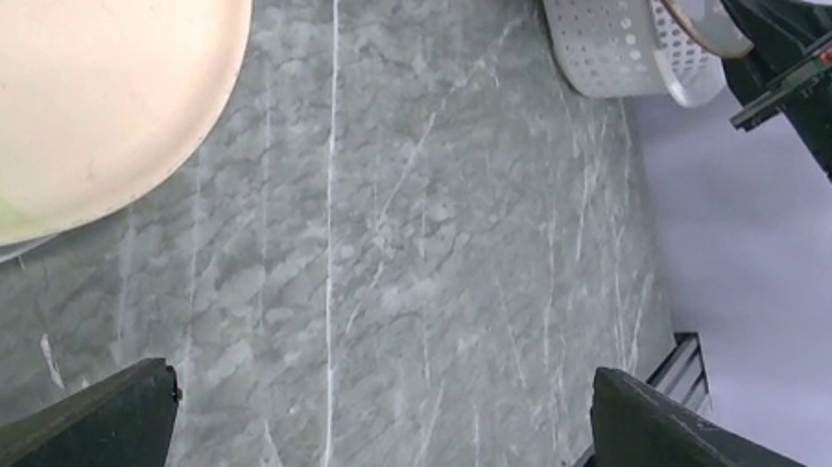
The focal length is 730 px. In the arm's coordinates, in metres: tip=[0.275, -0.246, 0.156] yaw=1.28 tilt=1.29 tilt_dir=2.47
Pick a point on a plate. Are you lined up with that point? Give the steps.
Plate: at (37, 8)
Where the gripper would land if it went straight down: (48, 402)
Gap right in the picture ≈ -0.043 m
Gap up in the picture ≈ 0.099 m
Picture right, in the arm's axes = (cos(yaw), sin(yaw)) = (cos(1.28), sin(1.28)) = (0.287, 0.958)
Picture up, in the arm's axes = (-sin(yaw), cos(yaw)) = (-0.958, 0.287)
Move = gap right × picture right + gap up × picture up = -0.043 × (0.287, 0.958) + 0.099 × (-0.958, 0.287) = (-0.107, -0.013) m
New position = tip + move = (0.275, -0.246) + (-0.107, -0.013) = (0.168, -0.259) m
Distance to move = √((-0.107)² + (-0.013)²) = 0.108 m
Lined up (within 0.02 m)? 0.108 ≥ 0.02, so no
